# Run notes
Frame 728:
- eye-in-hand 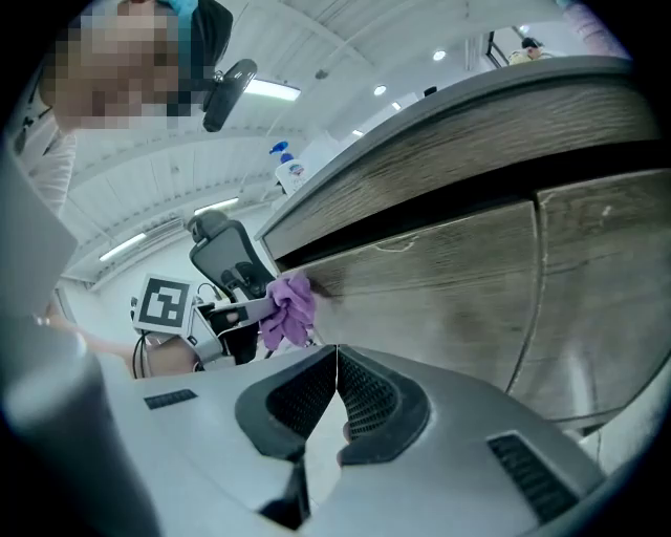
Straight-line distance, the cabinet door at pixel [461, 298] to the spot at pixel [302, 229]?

Straight line: 8.4 inches.

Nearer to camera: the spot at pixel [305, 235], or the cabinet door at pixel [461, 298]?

The cabinet door at pixel [461, 298] is nearer the lens.

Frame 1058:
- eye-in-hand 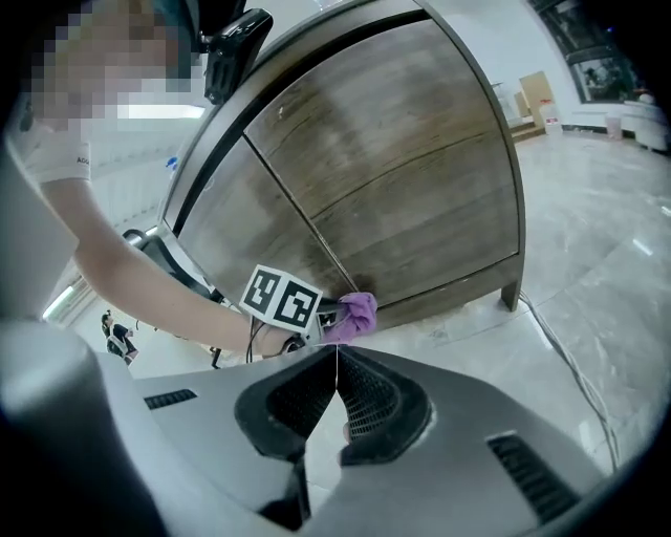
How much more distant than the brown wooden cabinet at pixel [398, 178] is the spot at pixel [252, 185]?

Looks like 1.4 inches.

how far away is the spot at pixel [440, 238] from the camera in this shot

9.9 inches, roughly.

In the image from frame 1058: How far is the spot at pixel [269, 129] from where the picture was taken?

About 7.7 inches from the camera.

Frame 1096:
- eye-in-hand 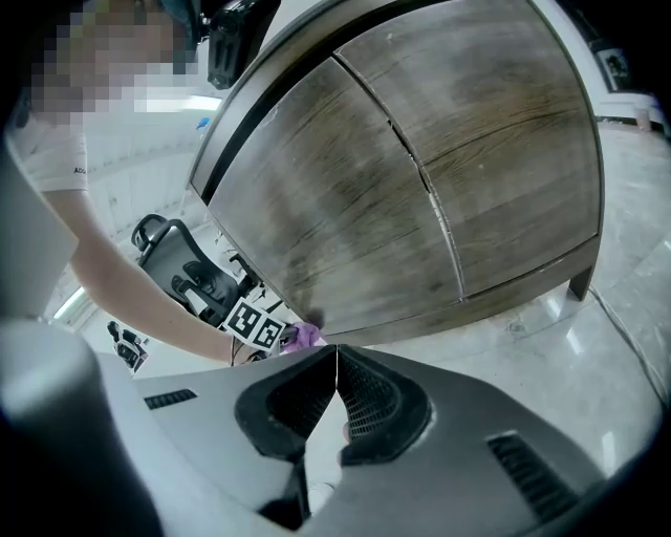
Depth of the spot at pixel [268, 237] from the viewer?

I'd estimate 11.6 inches.

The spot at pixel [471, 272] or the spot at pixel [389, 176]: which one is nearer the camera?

I'd say the spot at pixel [389, 176].

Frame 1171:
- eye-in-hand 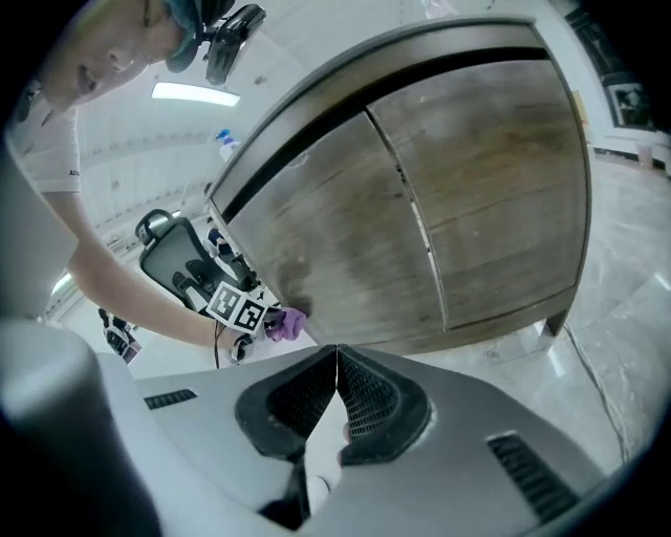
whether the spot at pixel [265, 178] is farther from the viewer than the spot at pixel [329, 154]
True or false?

true

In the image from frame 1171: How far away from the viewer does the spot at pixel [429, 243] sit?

9.5 inches from the camera.

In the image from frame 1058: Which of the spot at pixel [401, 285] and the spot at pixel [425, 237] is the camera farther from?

It would be the spot at pixel [401, 285].

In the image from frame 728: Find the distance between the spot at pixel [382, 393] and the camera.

I'd estimate 2.6 inches.

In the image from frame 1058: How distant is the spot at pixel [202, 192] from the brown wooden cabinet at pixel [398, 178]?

Straight line: 15.4 inches.

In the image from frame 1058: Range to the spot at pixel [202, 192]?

Depth: 10.5 inches.

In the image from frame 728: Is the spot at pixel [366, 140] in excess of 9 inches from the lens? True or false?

false

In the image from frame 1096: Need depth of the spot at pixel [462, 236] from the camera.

Depth: 8.0 inches.

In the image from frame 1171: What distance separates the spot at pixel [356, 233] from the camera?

It's roughly 10.5 inches from the lens.

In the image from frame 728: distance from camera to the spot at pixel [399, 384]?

2.4 inches from the camera.

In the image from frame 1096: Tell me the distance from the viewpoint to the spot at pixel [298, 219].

Roughly 10.2 inches from the viewpoint.

